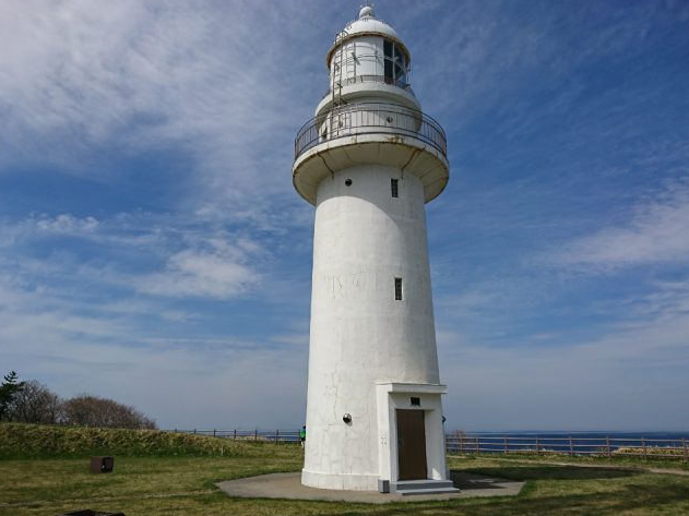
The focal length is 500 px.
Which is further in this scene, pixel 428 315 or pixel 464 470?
pixel 464 470

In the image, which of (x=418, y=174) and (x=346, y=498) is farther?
(x=418, y=174)

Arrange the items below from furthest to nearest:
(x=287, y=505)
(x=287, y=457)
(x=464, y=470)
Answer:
(x=287, y=457) > (x=464, y=470) > (x=287, y=505)

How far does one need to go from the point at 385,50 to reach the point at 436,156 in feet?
14.4

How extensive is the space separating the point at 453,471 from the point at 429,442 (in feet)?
17.9

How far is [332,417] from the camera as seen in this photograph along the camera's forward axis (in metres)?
13.5

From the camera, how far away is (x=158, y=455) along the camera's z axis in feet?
82.8

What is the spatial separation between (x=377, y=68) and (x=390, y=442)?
11.7 meters

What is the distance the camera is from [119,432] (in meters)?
26.8

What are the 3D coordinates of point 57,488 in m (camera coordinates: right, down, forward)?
(-8.00, 6.42, 13.86)

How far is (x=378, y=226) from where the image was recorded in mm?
14900

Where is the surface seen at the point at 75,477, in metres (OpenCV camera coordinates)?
(-8.87, 7.24, 16.41)

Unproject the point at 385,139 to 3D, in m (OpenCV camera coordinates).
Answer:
(1.22, -3.50, 14.59)

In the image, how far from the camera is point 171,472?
58.0 ft

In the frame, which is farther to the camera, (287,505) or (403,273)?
(403,273)

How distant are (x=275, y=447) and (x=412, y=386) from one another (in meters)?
17.8

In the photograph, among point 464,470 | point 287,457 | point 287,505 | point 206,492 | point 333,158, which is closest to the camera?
point 287,505

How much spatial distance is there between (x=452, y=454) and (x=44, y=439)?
21.3 m

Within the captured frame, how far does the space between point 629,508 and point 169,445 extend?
22550mm

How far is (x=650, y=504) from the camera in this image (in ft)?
35.9

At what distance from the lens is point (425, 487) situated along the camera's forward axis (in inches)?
503

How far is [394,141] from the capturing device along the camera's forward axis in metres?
14.6

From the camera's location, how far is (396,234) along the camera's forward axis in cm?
1499
